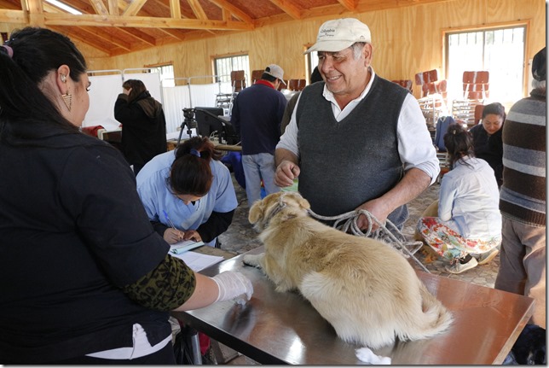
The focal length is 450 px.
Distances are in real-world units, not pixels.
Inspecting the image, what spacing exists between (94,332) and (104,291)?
110mm

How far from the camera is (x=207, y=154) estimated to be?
2.56 m

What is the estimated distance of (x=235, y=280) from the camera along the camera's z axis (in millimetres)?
1499

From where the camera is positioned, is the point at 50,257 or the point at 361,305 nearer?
the point at 50,257

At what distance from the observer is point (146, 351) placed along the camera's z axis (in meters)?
1.19

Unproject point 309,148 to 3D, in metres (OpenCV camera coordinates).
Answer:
(0.17, -0.17, 2.15)

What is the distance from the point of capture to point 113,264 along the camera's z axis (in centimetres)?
102

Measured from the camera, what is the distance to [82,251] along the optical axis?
3.43 ft

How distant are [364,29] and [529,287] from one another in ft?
4.94

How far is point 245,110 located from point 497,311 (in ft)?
13.3

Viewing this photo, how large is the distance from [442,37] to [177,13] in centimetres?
686

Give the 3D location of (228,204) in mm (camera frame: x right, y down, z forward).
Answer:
(-292, 129, 2826)

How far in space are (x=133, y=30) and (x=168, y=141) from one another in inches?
442

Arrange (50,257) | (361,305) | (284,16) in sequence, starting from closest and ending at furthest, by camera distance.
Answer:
(50,257)
(361,305)
(284,16)

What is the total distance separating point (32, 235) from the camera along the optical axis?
101 centimetres

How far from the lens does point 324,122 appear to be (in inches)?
83.0

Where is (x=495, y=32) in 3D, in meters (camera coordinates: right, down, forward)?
(4.70, -3.22, 9.53)

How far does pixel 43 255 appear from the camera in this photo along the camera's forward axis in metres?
1.02

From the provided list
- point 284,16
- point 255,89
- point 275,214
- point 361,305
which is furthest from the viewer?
point 284,16

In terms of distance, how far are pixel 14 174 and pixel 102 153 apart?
0.19 metres

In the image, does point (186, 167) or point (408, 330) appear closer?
point (408, 330)

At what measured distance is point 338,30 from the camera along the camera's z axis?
1.96 m
